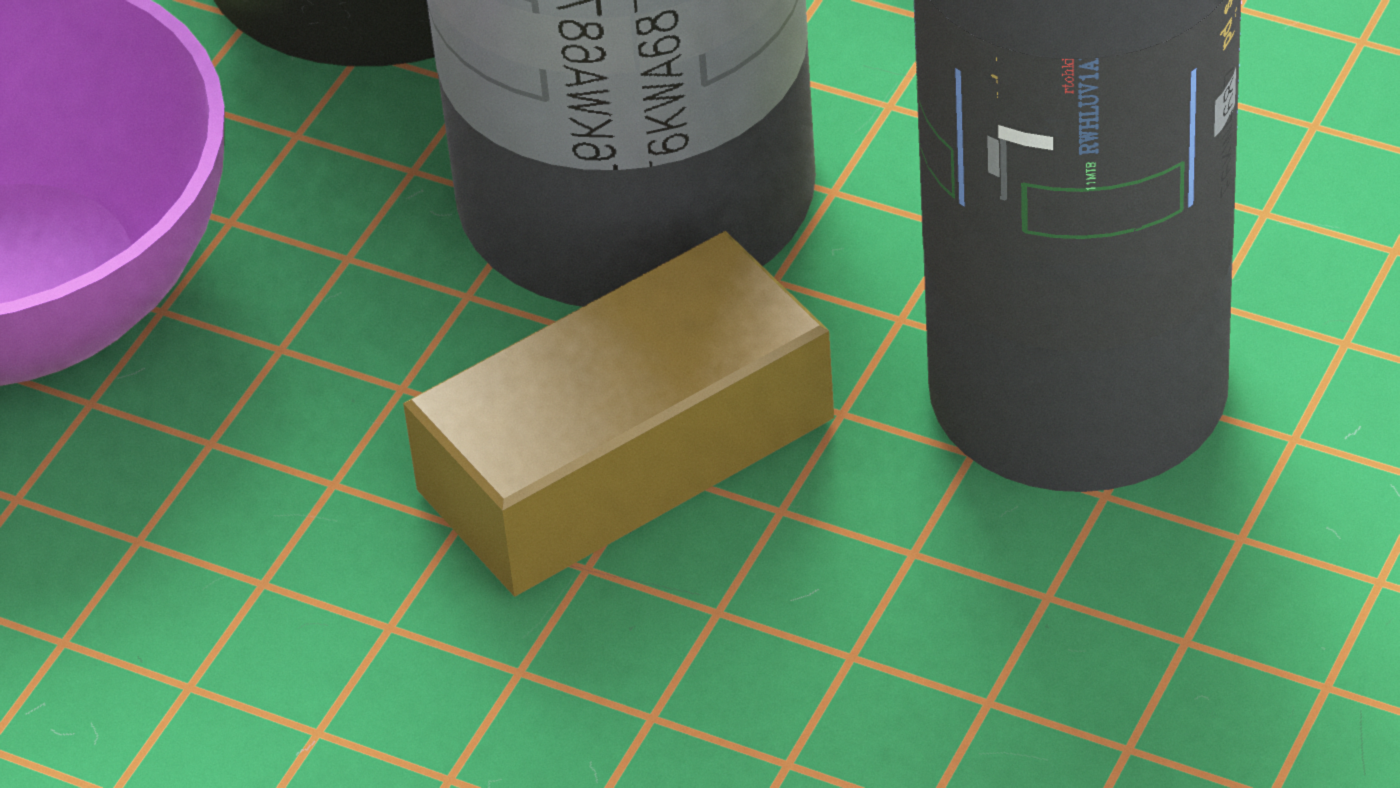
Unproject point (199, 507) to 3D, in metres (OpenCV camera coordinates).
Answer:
(-0.099, 0.023, 0.913)

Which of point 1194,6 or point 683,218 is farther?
point 683,218

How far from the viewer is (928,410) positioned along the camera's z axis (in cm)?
91.8

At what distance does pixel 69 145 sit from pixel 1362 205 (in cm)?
27.1

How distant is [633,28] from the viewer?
887 millimetres

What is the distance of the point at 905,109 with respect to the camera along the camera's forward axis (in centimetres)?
97.9

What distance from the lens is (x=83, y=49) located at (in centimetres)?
96.5

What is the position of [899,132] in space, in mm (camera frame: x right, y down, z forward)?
(42, -55, 974)

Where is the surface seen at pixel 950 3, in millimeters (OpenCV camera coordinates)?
(45, -70, 823)

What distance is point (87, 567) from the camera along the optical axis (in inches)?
35.57

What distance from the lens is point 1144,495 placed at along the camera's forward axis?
0.899 m

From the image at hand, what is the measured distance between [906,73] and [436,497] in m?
0.156

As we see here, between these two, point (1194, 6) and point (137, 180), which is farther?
point (137, 180)

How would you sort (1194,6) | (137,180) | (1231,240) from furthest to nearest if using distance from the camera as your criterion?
(137,180)
(1231,240)
(1194,6)

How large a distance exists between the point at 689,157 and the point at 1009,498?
9.3 cm

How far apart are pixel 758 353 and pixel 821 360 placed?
1.6cm

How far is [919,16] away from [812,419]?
10.5 centimetres

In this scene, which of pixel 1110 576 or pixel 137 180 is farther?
pixel 137 180

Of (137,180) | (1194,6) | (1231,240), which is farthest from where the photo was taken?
(137,180)

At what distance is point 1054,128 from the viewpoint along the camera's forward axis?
0.830 metres

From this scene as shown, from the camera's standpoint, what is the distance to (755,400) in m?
0.898

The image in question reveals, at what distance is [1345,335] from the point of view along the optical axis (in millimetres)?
925

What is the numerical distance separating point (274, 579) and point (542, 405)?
0.064 m
